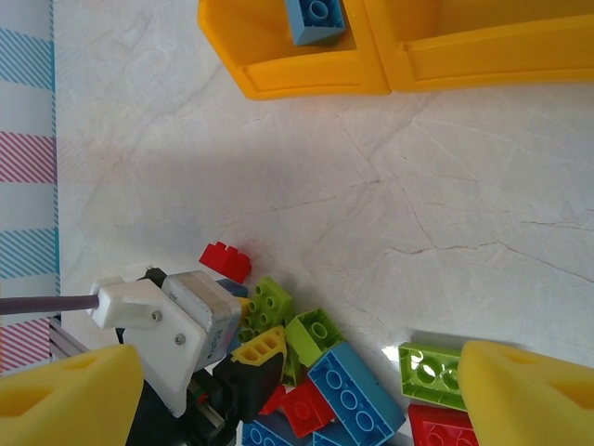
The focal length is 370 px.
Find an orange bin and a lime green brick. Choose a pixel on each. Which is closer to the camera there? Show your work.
Orange bin: pixel (403, 45), depth ≈ 18.1 cm
Lime green brick: pixel (312, 334), depth ≈ 26.3 cm
Depths: 18.1 < 26.3
Answer: orange bin
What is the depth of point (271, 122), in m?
0.307
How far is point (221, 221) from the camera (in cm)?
35.6
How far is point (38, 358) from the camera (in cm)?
70.5
